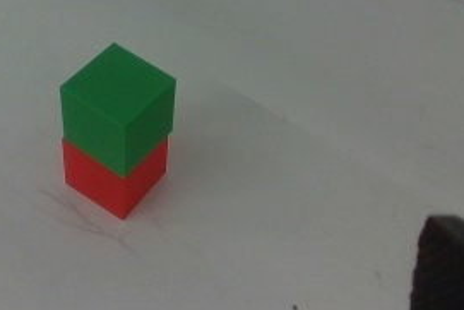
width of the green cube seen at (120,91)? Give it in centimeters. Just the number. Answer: 6.9
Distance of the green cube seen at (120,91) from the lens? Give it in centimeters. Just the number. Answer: 45.3
